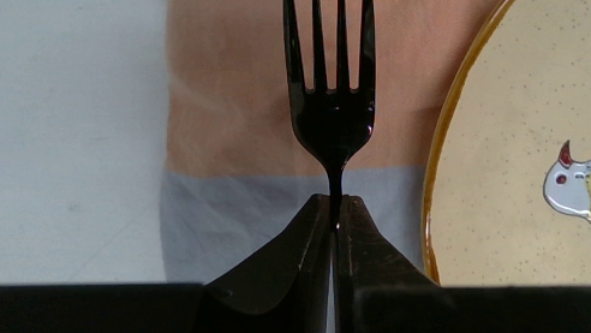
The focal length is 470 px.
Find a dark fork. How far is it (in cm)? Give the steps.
Pixel: (332, 119)
Opposite edges: (289, 101), (373, 99)
Apparent size = √((373 − 289)² + (101 − 99)²) = 84 px
True size ≈ 2.3 cm
Depth = focal length × true size ÷ apparent size = 470 × 2.3 ÷ 84 = 12.9 cm
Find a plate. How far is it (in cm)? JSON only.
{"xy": [580, 167], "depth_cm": 16.6}
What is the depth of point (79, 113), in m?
0.19
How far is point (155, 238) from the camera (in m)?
0.21
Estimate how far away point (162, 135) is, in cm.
19.1
